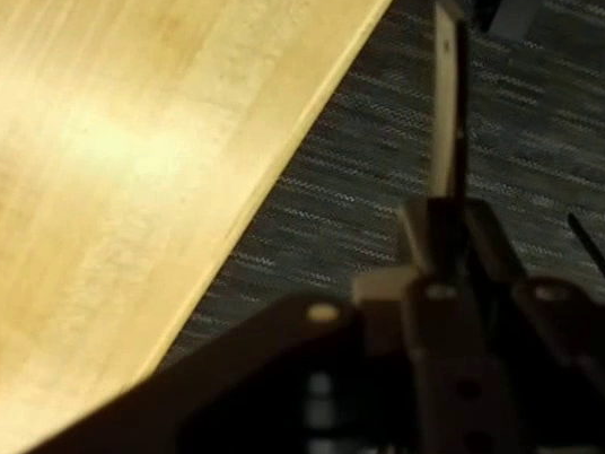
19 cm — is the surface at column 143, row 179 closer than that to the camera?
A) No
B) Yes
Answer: A
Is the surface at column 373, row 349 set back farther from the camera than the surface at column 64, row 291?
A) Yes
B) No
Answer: B
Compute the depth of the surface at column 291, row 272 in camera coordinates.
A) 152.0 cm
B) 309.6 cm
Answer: A
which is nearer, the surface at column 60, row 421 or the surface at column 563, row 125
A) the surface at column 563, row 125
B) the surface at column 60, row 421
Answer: B
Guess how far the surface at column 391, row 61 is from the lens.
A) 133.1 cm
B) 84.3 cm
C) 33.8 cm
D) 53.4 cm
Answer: A
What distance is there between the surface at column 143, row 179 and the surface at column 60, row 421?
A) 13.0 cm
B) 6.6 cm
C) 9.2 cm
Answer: A
